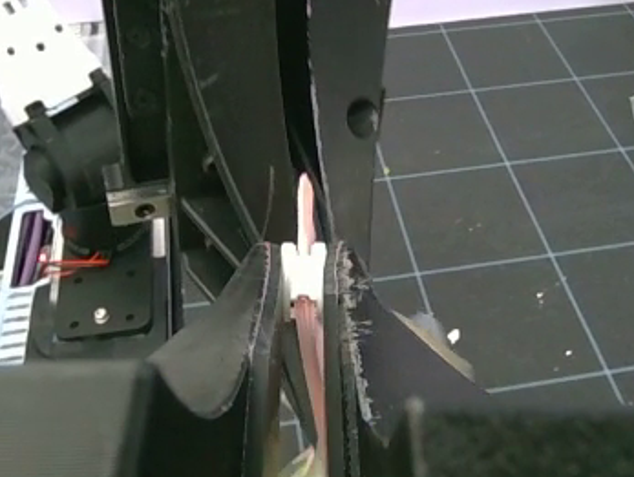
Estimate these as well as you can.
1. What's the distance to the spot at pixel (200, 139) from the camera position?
Around 18.1 centimetres.
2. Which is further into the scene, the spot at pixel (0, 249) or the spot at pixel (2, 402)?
The spot at pixel (0, 249).
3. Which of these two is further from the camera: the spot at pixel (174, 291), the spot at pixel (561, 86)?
The spot at pixel (561, 86).
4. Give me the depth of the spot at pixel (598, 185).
Around 61.0 centimetres.
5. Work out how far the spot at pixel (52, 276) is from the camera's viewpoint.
Around 55.6 centimetres.
